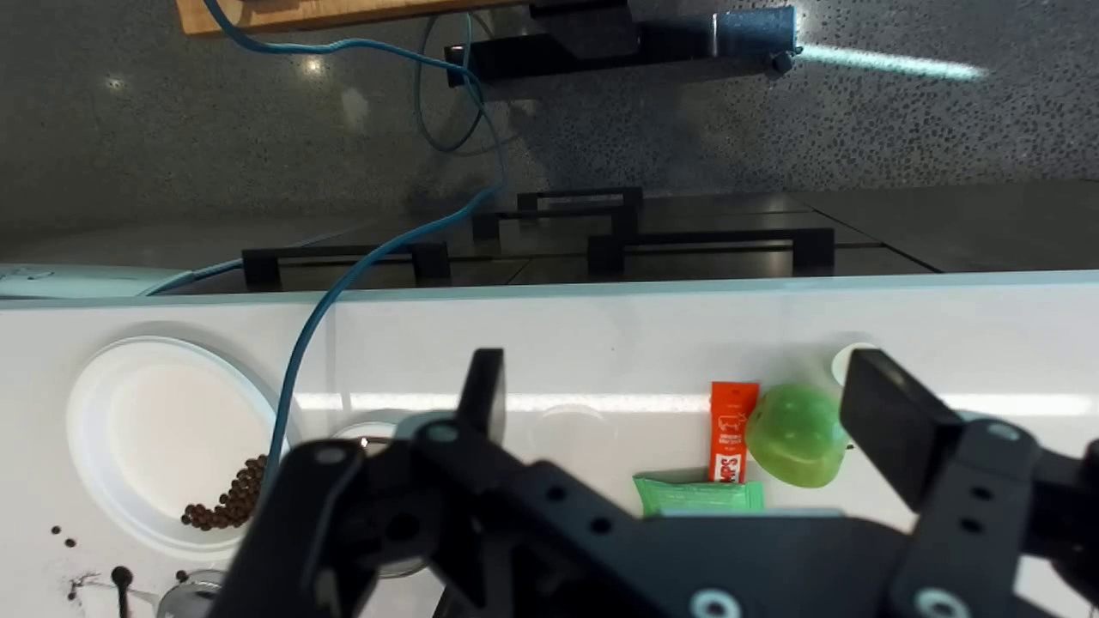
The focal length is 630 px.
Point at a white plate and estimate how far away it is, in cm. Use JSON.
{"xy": [169, 413], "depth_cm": 57.5}
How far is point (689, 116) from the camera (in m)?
1.20
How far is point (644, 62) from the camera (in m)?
1.12
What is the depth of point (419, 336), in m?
0.51
